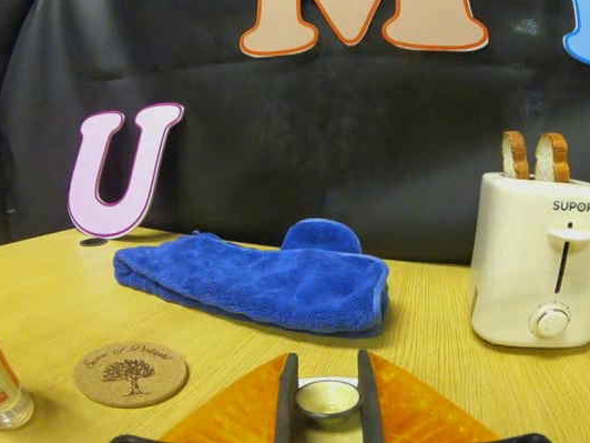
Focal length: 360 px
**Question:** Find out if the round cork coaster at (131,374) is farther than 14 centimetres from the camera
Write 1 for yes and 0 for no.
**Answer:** 1

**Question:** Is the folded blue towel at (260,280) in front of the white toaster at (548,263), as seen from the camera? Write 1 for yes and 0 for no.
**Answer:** 0

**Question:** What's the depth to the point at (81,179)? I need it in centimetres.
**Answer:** approximately 67.8 centimetres

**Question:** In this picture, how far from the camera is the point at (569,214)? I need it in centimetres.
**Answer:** approximately 21.7 centimetres

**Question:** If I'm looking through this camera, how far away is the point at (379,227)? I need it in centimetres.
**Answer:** approximately 54.2 centimetres

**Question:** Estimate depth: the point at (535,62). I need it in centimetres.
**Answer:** approximately 37.7 centimetres

